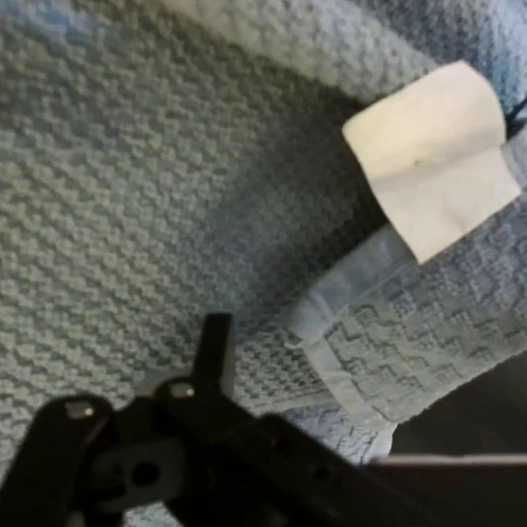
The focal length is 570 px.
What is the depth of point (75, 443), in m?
0.098
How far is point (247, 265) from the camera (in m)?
0.158
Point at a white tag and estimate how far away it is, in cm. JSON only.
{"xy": [426, 137], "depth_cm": 14.7}
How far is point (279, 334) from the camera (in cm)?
17.5
